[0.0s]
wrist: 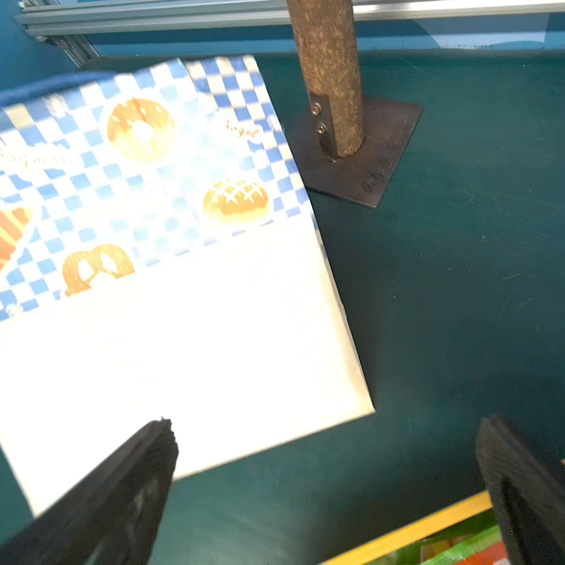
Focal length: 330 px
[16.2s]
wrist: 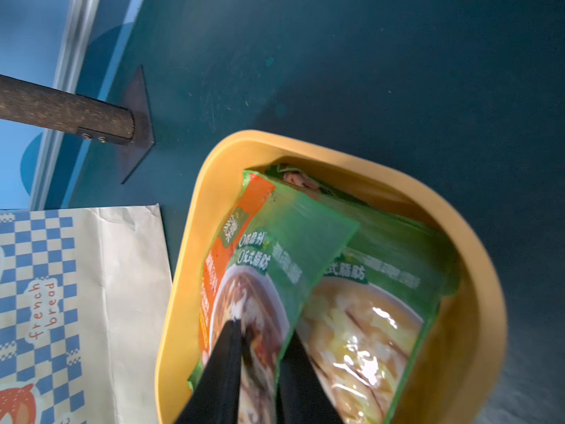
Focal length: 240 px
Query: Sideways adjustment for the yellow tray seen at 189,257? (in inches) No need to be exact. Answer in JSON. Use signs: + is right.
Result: {"right_in": -2}
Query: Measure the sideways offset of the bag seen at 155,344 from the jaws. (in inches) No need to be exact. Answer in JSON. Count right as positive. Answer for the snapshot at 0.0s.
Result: {"right_in": -4}
